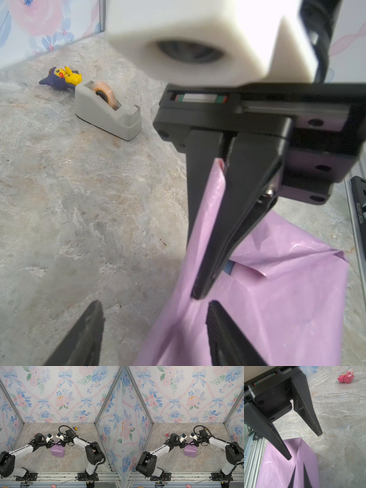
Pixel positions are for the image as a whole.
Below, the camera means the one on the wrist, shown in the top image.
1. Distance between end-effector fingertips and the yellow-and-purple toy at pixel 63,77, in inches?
around 17.1 in
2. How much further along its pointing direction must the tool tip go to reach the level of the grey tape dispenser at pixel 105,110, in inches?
around 12.4 in
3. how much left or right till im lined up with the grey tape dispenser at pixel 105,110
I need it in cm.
left 8.3 cm
